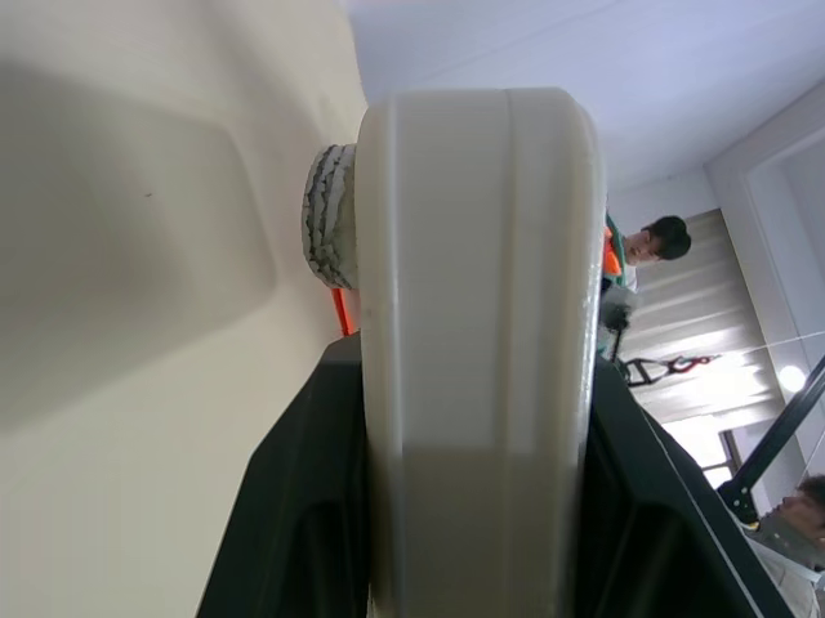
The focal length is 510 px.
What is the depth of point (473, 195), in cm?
6.1
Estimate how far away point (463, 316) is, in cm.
6.2
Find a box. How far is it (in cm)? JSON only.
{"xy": [477, 323], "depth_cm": 6.1}
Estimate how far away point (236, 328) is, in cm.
22.0
